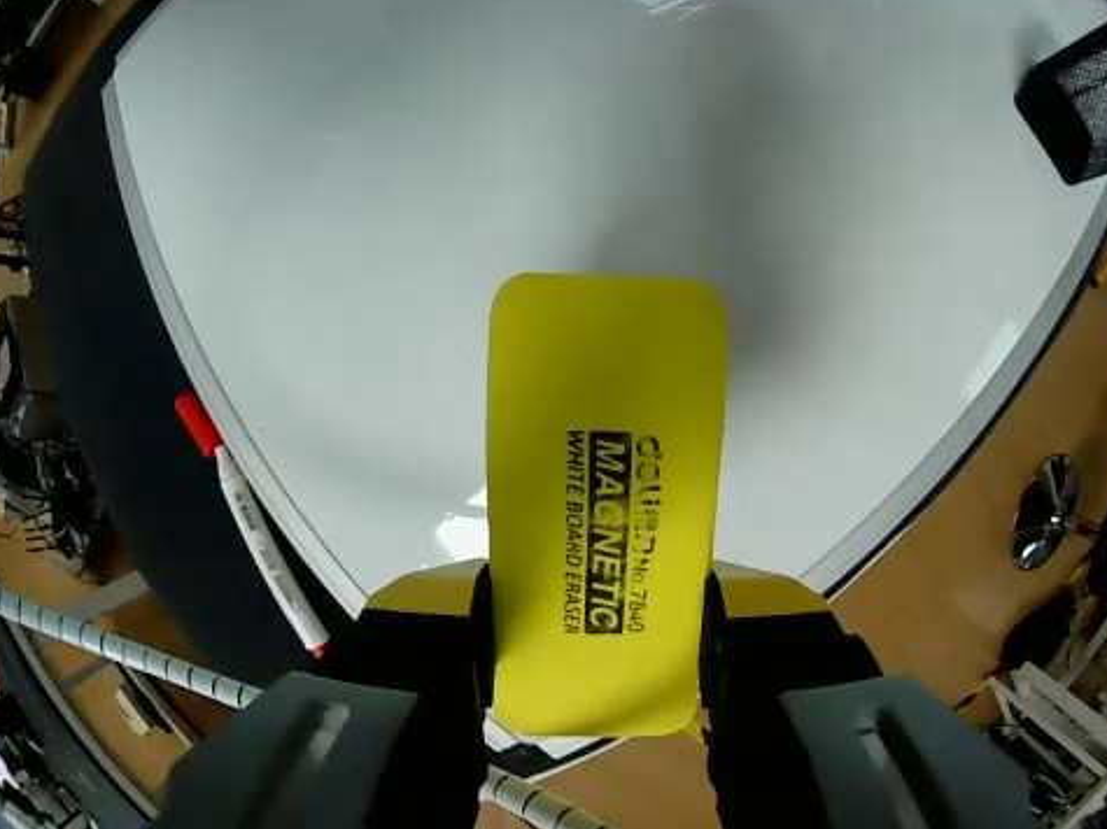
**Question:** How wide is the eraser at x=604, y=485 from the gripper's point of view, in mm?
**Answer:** 44 millimetres.

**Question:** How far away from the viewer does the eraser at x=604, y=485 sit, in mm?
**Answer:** 91 millimetres.

